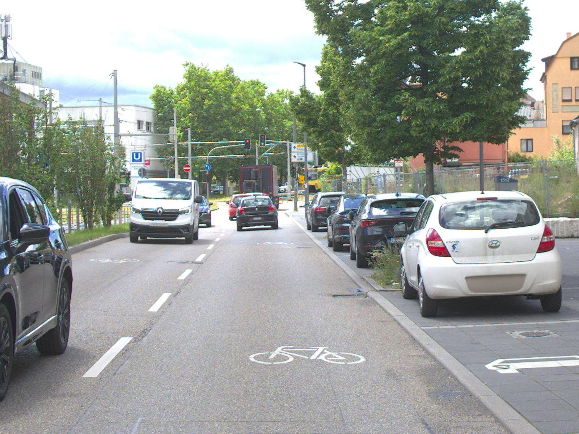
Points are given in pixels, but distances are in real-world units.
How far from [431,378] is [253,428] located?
2632 millimetres

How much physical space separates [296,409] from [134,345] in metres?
4.04

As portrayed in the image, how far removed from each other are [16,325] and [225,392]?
1685mm

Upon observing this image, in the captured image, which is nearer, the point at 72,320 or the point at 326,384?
the point at 326,384

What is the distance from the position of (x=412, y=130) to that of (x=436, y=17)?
1.82m

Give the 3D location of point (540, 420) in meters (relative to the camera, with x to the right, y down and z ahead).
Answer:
(1.69, 1.36, 8.32)

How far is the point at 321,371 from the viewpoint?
10.9m

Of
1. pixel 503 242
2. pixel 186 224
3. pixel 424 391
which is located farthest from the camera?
pixel 186 224

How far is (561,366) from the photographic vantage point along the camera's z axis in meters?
10.7

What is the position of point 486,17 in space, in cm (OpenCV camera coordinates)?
(302, -304, 1890)

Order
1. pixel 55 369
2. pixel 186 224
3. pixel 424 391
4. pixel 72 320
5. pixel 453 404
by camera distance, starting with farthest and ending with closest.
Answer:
pixel 186 224, pixel 72 320, pixel 55 369, pixel 424 391, pixel 453 404

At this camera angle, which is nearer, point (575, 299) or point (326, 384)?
point (326, 384)

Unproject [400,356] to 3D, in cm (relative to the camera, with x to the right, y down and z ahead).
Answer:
(106, 133, 1190)

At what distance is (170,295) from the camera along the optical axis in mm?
18719

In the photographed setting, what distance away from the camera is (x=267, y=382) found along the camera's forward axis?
10.1 meters

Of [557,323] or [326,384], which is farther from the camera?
[557,323]

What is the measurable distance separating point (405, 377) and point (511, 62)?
9.67 m

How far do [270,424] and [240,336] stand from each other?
514 cm

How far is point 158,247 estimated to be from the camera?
107 ft

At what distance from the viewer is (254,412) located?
8852 mm

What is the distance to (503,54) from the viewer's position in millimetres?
18920

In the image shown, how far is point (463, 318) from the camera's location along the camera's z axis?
14908 millimetres

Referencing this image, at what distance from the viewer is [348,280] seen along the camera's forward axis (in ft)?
71.3
